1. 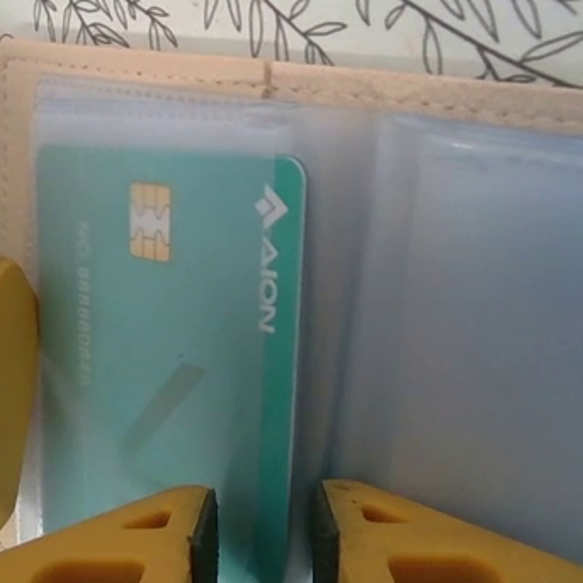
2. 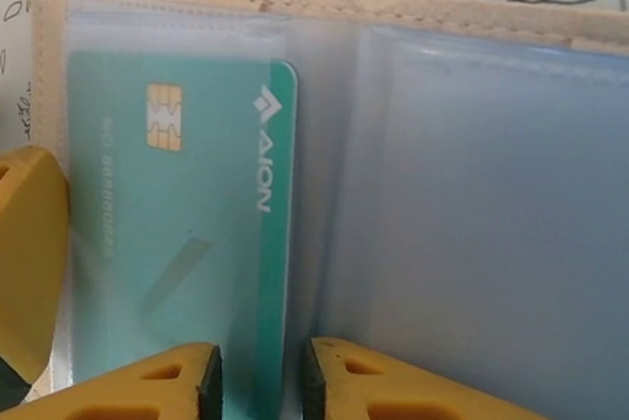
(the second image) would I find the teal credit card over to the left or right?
left
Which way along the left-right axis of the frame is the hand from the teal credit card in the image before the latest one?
right
